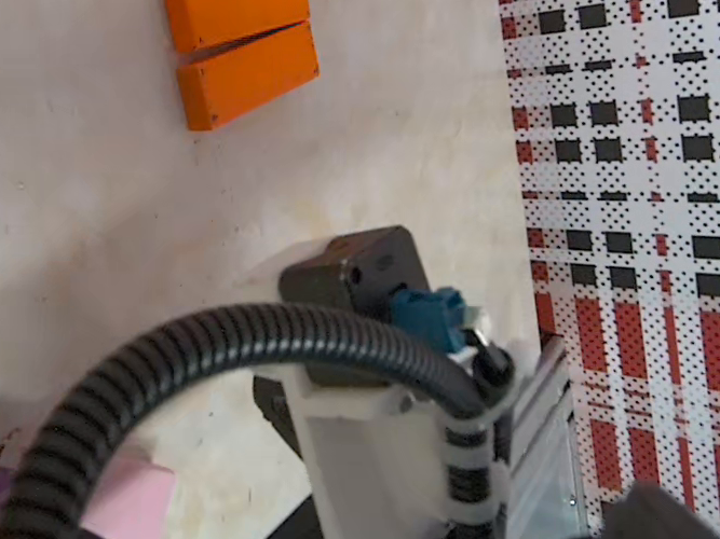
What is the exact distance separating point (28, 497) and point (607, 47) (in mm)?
616

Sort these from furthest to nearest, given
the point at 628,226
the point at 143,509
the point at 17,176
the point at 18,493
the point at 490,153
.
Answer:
the point at 628,226, the point at 490,153, the point at 143,509, the point at 17,176, the point at 18,493

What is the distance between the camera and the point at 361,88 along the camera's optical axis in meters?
0.43

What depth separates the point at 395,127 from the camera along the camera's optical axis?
469 millimetres

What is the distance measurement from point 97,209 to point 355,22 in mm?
213

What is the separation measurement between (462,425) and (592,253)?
0.53m

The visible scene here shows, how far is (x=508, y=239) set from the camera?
631 millimetres

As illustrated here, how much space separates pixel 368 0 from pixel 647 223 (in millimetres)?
339

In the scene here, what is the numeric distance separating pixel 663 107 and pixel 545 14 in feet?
0.38

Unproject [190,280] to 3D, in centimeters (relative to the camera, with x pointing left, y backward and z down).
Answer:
(7.6, -32.3, 0.4)

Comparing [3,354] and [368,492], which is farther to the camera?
[3,354]

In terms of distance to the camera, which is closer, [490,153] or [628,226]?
[490,153]

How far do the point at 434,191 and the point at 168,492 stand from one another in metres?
0.28

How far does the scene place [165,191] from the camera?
1.005 ft

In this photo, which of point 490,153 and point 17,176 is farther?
point 490,153

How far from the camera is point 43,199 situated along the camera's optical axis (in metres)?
0.26

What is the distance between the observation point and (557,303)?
2.376ft

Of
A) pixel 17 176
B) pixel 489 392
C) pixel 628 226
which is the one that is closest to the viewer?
pixel 489 392

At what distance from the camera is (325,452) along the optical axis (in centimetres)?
20.3

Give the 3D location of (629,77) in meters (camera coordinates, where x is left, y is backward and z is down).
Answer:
(-0.217, -0.617, -0.152)

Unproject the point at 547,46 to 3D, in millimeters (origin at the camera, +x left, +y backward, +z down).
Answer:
(-160, -638, -184)

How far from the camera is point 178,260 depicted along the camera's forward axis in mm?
316

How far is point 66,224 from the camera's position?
264 mm
